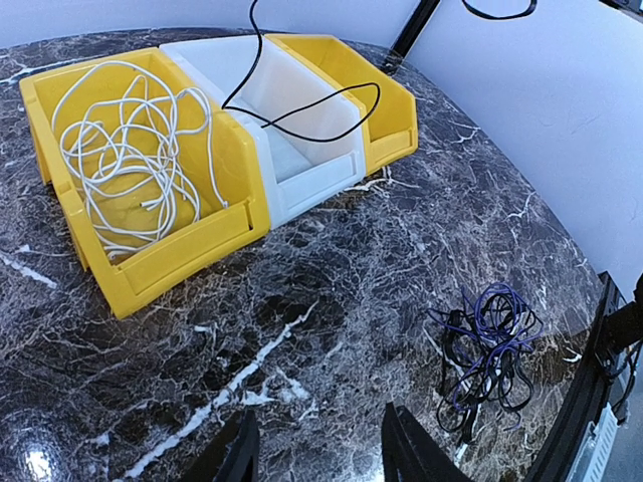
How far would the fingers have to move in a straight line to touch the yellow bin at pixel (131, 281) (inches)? 5.1 inches
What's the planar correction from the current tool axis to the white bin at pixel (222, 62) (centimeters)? left: 9.3 centimeters, then up: 12.7 centimeters
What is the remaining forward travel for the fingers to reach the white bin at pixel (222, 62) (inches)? 11.0 inches
